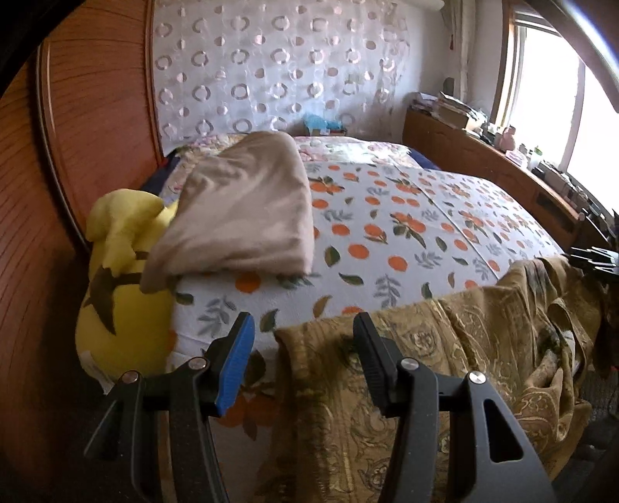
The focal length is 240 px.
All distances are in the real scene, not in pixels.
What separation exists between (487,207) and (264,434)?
0.452 metres

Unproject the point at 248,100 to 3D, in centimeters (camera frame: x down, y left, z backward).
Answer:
(-127.3, 43.3, -154.5)

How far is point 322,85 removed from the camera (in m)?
1.577

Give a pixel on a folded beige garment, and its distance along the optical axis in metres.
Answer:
[240, 209], 0.207 metres

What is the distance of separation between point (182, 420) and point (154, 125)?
3.968ft

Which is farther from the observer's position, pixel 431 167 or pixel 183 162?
pixel 431 167

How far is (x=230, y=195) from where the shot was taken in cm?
22.1

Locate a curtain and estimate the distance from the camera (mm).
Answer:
[271, 58], 1333 mm

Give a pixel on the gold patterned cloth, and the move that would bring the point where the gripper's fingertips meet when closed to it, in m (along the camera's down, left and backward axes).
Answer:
[426,348], offset (0.017, -0.073, 0.008)

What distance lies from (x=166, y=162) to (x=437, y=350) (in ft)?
3.942

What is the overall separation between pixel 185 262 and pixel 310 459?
0.503 ft

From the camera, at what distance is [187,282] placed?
170mm

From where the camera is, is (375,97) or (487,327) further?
(375,97)

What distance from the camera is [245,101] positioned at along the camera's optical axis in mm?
1552

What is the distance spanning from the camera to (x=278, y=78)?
57.95 inches

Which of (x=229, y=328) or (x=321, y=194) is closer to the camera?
(x=229, y=328)

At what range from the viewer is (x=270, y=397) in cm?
11.8

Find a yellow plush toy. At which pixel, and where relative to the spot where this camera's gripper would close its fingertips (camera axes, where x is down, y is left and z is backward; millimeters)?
(120, 271), offset (-21, 248, -127)

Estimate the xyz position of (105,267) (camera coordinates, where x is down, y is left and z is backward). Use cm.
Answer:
(0.9, 26.3, -23.9)

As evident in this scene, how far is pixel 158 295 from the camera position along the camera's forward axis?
9.87 inches

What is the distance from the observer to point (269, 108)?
1.638 metres
